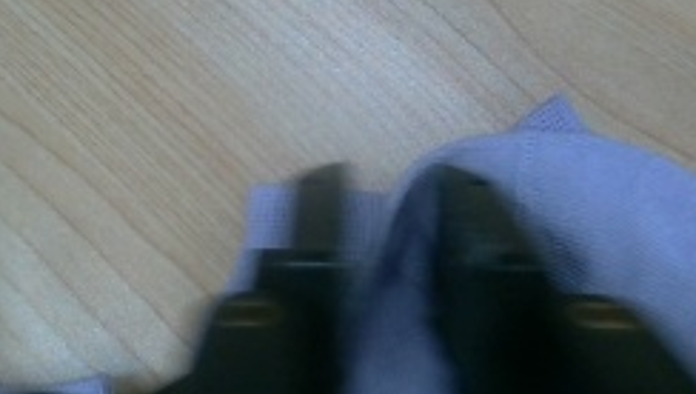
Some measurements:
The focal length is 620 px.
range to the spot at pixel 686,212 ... 9.8 centimetres
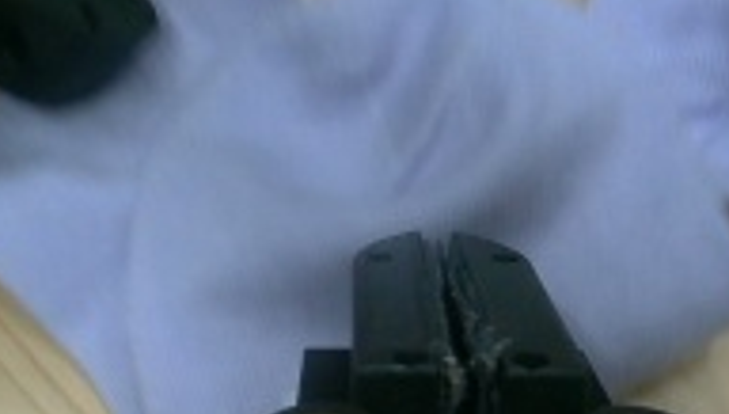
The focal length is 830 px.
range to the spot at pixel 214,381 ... 9.9 centimetres
